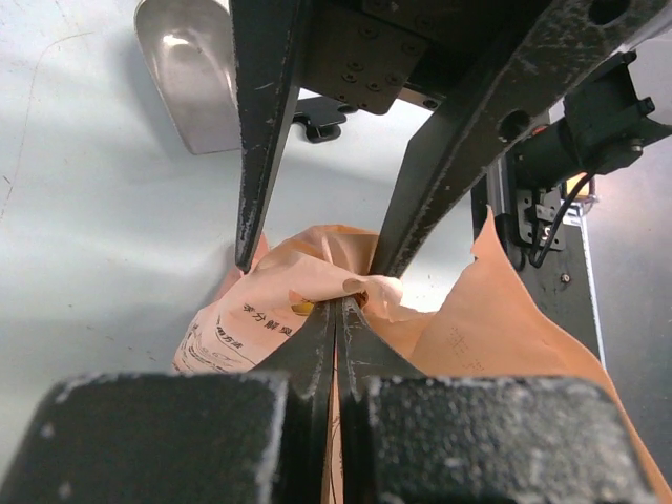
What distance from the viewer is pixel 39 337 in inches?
10.25

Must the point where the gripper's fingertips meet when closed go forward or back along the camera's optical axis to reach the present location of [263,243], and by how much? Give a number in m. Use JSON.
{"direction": "forward", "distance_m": 0.181}

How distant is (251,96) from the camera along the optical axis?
0.117 metres

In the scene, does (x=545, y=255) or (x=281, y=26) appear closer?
(x=281, y=26)

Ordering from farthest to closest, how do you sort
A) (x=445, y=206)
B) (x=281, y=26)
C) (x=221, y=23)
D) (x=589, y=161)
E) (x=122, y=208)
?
(x=589, y=161)
(x=221, y=23)
(x=122, y=208)
(x=445, y=206)
(x=281, y=26)

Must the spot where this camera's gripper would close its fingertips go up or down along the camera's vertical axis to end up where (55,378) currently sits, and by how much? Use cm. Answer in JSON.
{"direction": "down", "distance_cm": 6.0}

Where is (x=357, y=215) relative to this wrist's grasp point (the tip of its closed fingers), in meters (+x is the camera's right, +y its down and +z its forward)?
(0.018, -0.054, 0.231)

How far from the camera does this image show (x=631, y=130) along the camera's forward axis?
349 mm

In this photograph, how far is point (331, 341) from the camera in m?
0.106

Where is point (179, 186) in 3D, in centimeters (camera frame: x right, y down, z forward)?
(-12.7, -5.4, 32.2)

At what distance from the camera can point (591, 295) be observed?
1.528ft

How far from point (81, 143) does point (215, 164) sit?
3.83 inches

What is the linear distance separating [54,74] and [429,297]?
35.9 centimetres

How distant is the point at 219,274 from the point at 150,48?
197 millimetres

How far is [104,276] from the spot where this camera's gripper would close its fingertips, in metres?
0.211

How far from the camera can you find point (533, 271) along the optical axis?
445 mm

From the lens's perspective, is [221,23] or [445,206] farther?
[221,23]

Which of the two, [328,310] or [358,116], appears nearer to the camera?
[328,310]

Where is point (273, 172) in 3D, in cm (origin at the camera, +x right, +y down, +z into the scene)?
(-2.2, -2.7, 13.5)

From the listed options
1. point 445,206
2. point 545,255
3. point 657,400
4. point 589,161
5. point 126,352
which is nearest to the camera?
point 445,206

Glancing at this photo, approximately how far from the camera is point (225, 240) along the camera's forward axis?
32.5 cm

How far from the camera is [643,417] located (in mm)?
447

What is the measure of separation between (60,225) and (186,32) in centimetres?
19.9

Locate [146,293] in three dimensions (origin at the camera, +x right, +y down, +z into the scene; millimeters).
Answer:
(-138, 27, 292)

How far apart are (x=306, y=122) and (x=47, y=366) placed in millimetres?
276

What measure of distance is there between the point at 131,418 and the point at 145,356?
0.280 m

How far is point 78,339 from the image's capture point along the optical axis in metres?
0.268
